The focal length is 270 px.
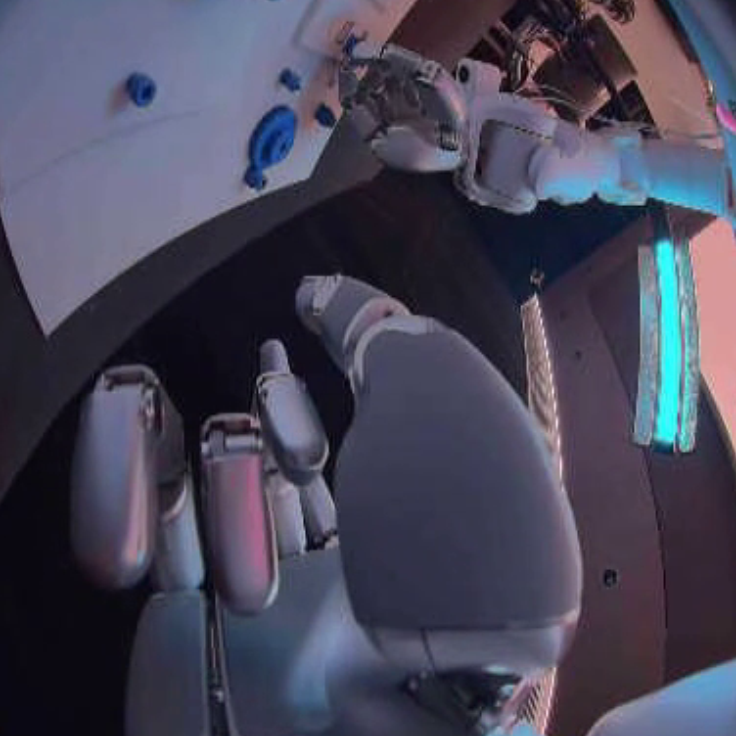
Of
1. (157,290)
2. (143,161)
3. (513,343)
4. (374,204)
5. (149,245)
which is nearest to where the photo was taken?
(143,161)

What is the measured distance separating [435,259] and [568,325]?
1245mm

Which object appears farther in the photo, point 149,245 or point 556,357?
point 556,357

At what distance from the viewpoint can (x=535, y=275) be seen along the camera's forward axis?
2395mm

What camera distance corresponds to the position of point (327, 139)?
346mm

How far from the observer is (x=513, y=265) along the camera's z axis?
244.7cm

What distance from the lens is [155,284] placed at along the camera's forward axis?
22.1 cm

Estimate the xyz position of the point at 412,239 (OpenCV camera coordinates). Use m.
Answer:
(0.274, -0.633, 1.548)

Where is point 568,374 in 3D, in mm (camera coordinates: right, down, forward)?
(1417, 12, 1560)

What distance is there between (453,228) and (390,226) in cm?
93.5

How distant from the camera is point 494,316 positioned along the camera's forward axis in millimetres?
1987

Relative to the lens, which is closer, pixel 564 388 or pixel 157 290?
pixel 157 290

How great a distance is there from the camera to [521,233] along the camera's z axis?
7.706 feet

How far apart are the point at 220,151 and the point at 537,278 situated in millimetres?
2971

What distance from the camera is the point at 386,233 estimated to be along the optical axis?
1386 mm

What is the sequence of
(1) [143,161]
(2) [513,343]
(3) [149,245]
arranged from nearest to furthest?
(1) [143,161]
(3) [149,245]
(2) [513,343]

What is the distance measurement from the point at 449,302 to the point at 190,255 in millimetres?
1498

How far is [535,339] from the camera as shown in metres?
2.15

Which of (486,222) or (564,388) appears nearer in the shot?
(564,388)

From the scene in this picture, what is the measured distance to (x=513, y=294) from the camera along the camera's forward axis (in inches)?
99.36

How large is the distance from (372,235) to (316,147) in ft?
3.31

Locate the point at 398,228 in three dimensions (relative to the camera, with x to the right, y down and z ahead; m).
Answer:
(0.186, -0.671, 1.497)

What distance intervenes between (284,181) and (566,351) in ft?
6.98
